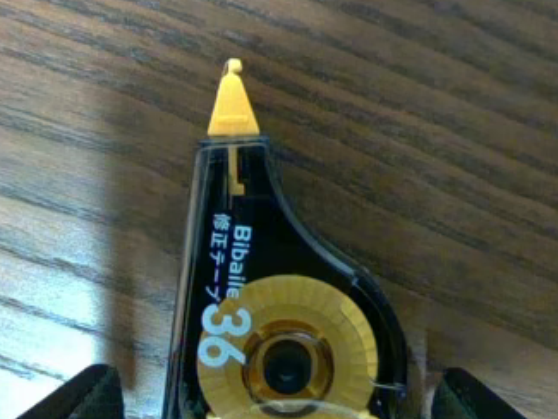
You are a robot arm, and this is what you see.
**Question:** Tell me how far into the scene point <241, 390> sits, measured from the camera.
1. 3.9 cm
2. 5.5 cm
3. 7.8 cm
**Answer:** 3.

**Question:** Tell me how far into the scene point <24, 356> sits, measured from the camera.
1. 5.3 cm
2. 10.0 cm
**Answer:** 2.

**Question:** How far into the scene is point <411, 301>, counting from the camera?
1. 9.9 cm
2. 4.8 cm
3. 42.0 cm
4. 20.4 cm
**Answer:** 1.

